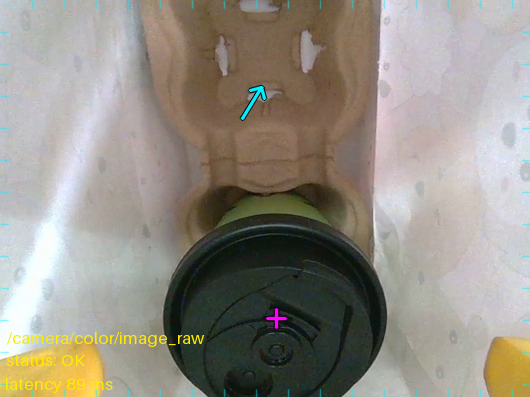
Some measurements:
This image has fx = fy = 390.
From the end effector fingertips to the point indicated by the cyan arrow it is 174mm.
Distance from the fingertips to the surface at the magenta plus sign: 47mm.
